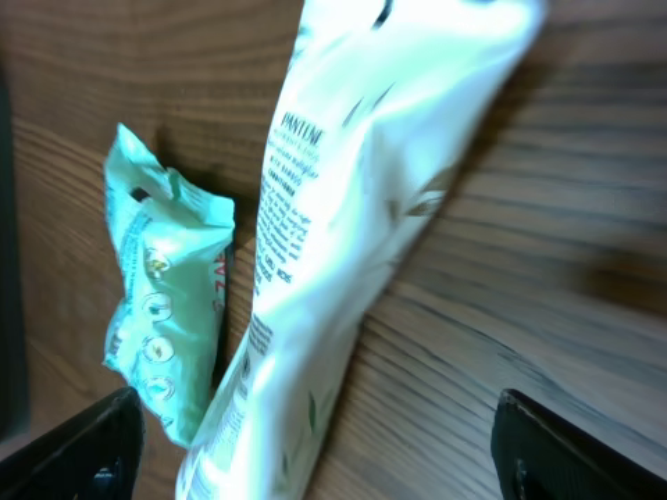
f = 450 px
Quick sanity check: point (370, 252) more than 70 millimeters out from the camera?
Yes.

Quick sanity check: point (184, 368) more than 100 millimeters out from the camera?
Yes.

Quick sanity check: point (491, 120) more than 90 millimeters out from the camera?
Yes.

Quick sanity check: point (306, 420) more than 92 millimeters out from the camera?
Yes.

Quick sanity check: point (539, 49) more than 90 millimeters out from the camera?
Yes.

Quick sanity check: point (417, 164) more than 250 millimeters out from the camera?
No.

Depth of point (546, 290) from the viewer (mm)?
126 millimeters.

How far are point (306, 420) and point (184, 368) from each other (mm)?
63 millimeters.

